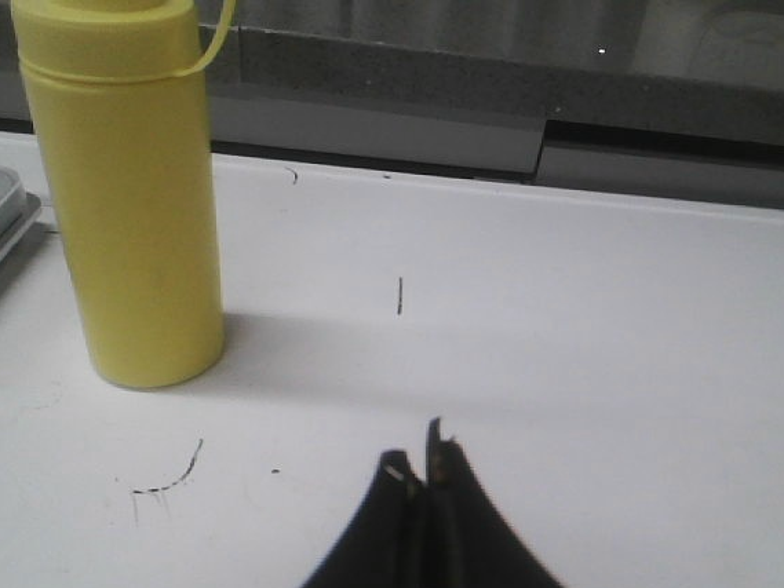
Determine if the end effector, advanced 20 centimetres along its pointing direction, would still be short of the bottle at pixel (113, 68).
no
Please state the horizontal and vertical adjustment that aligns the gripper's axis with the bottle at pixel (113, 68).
10.2 centimetres left, then 6.8 centimetres up
